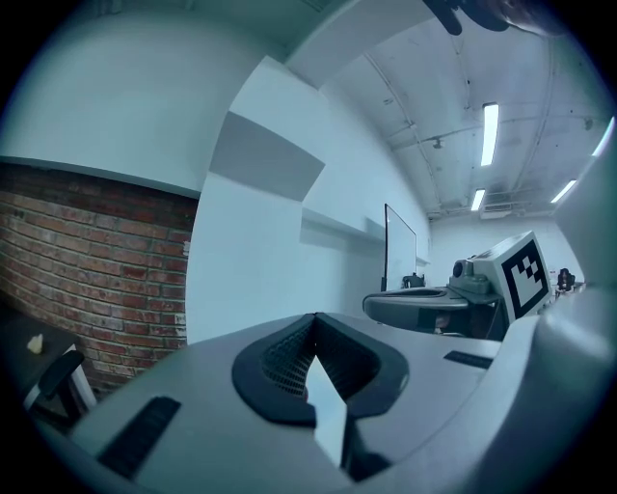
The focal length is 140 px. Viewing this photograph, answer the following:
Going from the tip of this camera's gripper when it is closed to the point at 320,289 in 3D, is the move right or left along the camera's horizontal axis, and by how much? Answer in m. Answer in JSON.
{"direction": "right", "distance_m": 0.058}

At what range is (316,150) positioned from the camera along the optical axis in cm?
53.3

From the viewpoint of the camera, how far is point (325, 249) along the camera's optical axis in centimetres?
102.9

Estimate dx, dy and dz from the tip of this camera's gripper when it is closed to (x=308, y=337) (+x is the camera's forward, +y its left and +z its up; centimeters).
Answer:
(-1.9, 1.0, -1.1)

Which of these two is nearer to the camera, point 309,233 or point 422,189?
point 309,233

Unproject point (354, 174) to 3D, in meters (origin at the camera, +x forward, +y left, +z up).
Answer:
(1.067, -0.344, 0.562)

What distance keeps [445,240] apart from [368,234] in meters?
4.91

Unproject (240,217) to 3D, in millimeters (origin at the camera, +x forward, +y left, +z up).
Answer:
(490, 254, 98)

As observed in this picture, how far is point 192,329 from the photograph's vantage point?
1.169 feet

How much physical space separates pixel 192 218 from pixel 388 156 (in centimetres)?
240.2

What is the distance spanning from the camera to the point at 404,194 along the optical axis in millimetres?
2107

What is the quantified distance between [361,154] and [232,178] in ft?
3.94

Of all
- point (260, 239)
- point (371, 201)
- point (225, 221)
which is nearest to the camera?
point (225, 221)

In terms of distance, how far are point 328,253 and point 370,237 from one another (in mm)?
484

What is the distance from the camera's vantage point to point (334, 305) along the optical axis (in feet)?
3.50

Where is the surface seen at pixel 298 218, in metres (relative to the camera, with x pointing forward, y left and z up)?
(0.654, 0.058, 0.119)

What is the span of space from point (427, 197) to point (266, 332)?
4686 mm

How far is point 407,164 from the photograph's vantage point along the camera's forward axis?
226.6 centimetres

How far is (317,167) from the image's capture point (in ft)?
1.84

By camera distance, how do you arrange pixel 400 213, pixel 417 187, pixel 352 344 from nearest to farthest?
1. pixel 352 344
2. pixel 400 213
3. pixel 417 187

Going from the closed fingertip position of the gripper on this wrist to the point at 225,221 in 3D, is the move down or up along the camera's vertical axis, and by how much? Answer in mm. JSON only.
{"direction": "up", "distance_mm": 133}

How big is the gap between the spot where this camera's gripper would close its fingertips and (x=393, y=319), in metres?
0.08

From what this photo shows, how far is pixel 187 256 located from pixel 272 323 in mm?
649

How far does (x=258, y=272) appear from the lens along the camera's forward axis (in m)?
0.52

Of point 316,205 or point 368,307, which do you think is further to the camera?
point 316,205

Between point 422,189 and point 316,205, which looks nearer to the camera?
point 316,205

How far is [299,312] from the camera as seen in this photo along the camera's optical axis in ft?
2.81
